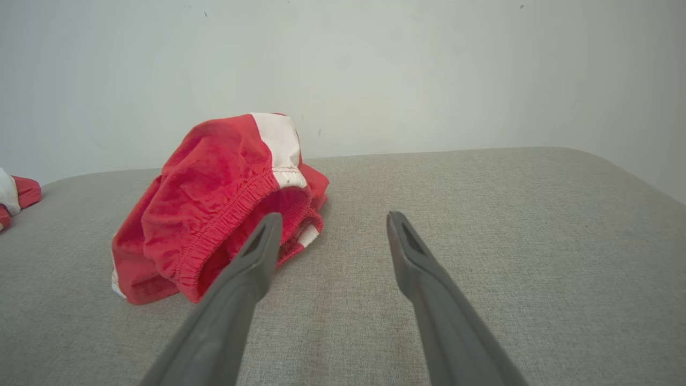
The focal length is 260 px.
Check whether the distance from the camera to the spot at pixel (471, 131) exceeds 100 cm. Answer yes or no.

No

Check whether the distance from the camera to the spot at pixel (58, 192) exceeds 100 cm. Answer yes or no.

No

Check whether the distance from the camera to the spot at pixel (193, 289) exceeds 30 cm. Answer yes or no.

No

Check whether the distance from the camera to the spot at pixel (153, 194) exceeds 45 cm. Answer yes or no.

No

